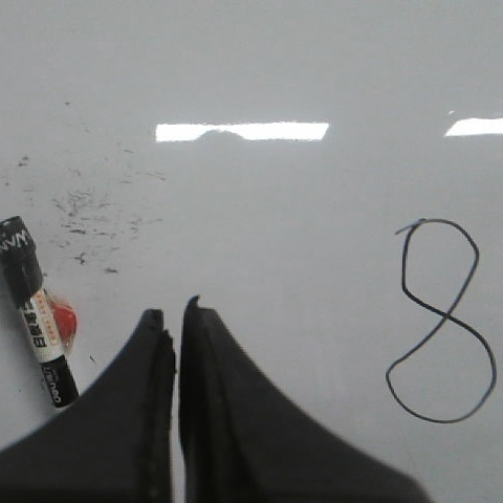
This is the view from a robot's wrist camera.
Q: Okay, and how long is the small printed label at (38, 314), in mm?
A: 36 millimeters.
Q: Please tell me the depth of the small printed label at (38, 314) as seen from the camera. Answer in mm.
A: 279 millimeters.
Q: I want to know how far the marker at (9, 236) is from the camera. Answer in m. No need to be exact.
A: 0.27 meters.
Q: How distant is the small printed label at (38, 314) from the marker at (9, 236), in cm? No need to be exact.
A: 5 centimeters.
